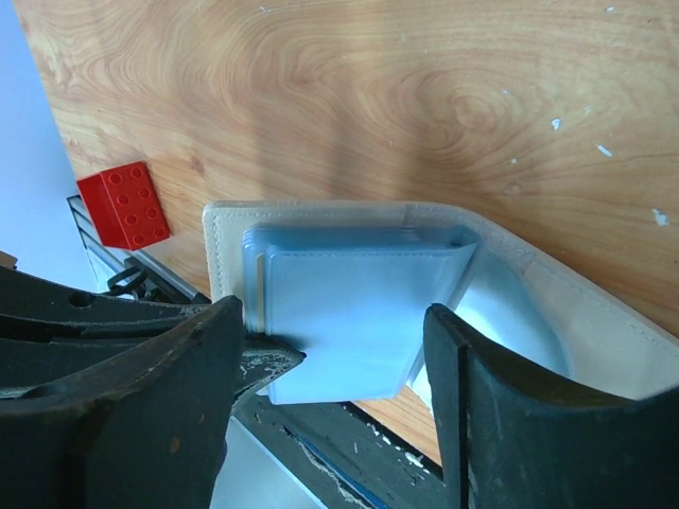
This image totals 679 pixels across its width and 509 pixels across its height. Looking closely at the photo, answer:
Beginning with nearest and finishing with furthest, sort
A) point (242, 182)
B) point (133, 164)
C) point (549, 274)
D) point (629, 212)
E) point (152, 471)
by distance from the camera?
point (152, 471) → point (629, 212) → point (549, 274) → point (242, 182) → point (133, 164)

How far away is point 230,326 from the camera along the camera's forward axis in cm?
13.2

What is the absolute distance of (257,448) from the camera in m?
0.412

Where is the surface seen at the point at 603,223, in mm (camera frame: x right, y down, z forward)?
(71, -8, 119)

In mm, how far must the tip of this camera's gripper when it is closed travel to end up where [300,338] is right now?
19

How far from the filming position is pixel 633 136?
0.106 metres

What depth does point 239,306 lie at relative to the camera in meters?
0.142

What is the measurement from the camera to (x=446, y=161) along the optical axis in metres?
0.149

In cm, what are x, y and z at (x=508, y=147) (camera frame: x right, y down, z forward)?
(5.0, -3.1, 13.2)

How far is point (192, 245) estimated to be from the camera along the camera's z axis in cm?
34.9

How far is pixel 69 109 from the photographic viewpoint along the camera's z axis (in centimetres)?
46.3

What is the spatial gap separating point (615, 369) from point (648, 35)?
0.284ft

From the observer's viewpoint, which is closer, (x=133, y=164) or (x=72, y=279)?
(x=133, y=164)

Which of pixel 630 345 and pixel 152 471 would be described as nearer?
pixel 152 471

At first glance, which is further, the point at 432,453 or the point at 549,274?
the point at 432,453

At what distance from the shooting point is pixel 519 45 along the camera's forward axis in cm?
11.8

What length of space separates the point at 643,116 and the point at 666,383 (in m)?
0.070

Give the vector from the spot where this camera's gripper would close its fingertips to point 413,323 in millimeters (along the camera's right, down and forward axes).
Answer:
(27, 7, 6)

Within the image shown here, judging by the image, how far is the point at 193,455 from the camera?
0.101m

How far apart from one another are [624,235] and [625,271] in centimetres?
1.0

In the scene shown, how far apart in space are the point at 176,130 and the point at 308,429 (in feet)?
0.718

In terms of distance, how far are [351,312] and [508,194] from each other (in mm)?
61

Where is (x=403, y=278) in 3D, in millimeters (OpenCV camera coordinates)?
(20, 7, 138)

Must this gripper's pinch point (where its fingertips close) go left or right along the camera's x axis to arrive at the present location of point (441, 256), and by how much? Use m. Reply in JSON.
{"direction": "right", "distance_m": 0.032}

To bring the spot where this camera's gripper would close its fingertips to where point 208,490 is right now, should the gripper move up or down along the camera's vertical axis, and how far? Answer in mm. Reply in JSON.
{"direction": "down", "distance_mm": 41}

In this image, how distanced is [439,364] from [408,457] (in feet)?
0.472

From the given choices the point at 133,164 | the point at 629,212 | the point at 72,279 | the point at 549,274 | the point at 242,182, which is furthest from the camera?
the point at 72,279
